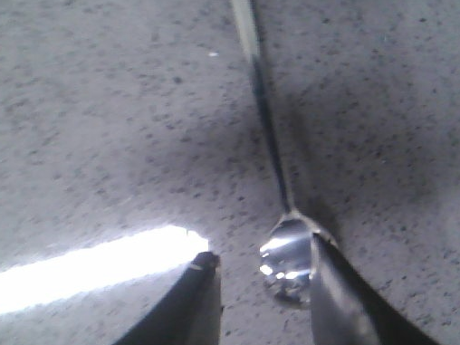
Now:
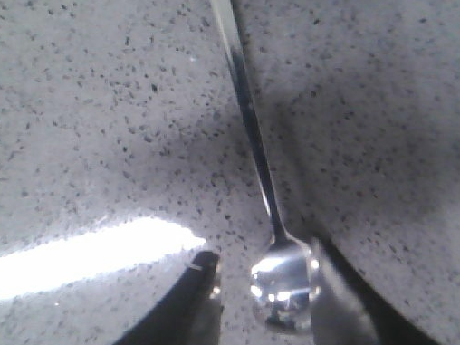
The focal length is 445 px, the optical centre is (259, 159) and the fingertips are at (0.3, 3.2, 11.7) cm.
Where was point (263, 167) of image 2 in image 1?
[274, 152]
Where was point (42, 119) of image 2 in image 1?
[74, 108]
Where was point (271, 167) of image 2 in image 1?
[281, 153]
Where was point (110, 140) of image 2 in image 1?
[135, 128]
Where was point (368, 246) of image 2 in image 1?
[369, 226]
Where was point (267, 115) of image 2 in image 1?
[279, 105]
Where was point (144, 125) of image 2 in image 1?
[167, 114]
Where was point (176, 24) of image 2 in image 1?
[199, 22]
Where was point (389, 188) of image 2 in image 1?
[389, 173]
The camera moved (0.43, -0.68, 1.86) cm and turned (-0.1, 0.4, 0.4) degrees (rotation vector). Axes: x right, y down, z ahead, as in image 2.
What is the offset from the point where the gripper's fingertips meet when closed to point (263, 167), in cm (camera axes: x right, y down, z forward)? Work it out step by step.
Same point in image 1: (274, 152)
Lens distortion: small
Without the rotation = (274, 152) rotated by (0.1, -0.4, -0.4) degrees = (271, 151)
Disparity in y = 151 − 167 = -16 px
Pixels from centre = 151 − 159 = -8 px
Depth = (focal length × move down − pixels from centre × move ahead) ÷ disparity = (445 × (-0.68) − (-8) × 1.86) ÷ (-16) = (-302.6 − (-14.88)) ÷ (-16) = -287.72 ÷ (-16) = 18.0 cm
Right of the camera = (x − centre x) × depth ÷ focal length = (263 − 259) × 18.0 ÷ 445 = 0.2 cm
Down from the camera = (y − centre y) × depth ÷ focal length = (167 − 159) × 18.0 ÷ 445 = 0.3 cm
From the fingertips = (right, down, depth) − fingertips = (0.2, 0.3, 18.0) − (0.3, 3.2, 11.7) = (-0.1, -2.9, 6.3) cm
Between the fingers? no
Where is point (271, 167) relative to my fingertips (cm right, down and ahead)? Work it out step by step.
Same point in image 1: (281, 153)
Lens distortion: small
Without the rotation = (281, 153) rotated by (0.1, -0.4, -0.4) degrees = (278, 152)
Disparity in y = 152 − 167 = -15 px
Pixels from centre = 152 − 159 = -7 px
Depth = (focal length × move down − pixels from centre × move ahead) ÷ disparity = (445 × (-0.68) − (-7) × 1.86) ÷ (-15) = (-302.6 − (-13.02)) ÷ (-15) = -289.58 ÷ (-15) = 19.3 cm
Right of the camera = (x − centre x) × depth ÷ focal length = (271 − 259) × 19.3 ÷ 445 = 0.5 cm
Down from the camera = (y − centre y) × depth ÷ focal length = (167 − 159) × 19.3 ÷ 445 = 0.3 cm
From the fingertips = (right, down, depth) − fingertips = (0.5, 0.3, 19.3) − (0.3, 3.2, 11.7) = (0.2, -2.9, 7.6) cm
Between the fingers? no
